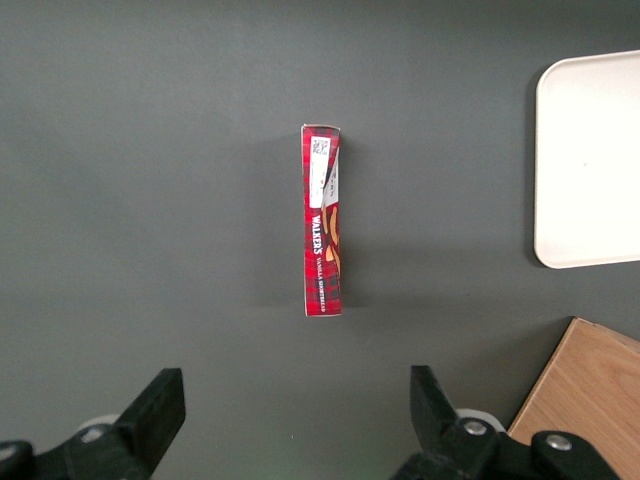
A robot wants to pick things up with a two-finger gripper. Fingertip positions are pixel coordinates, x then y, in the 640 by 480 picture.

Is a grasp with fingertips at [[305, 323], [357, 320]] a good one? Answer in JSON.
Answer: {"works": false, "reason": "misses"}

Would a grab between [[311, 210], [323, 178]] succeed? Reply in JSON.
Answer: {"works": false, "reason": "too_narrow"}

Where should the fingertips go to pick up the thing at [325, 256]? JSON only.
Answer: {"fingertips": [[297, 223], [336, 222]]}

